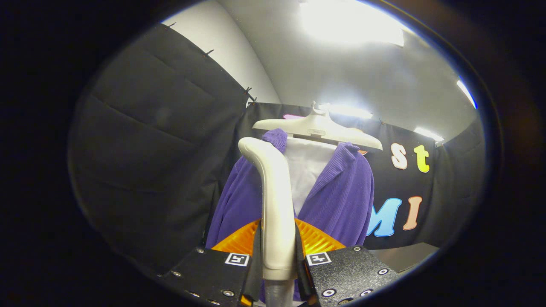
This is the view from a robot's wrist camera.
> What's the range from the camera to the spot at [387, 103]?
1854 millimetres.
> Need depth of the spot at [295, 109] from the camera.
1019 millimetres.
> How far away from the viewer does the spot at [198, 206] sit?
707 millimetres.
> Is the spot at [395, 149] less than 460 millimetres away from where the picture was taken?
No.
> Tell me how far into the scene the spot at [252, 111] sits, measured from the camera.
1216 millimetres.
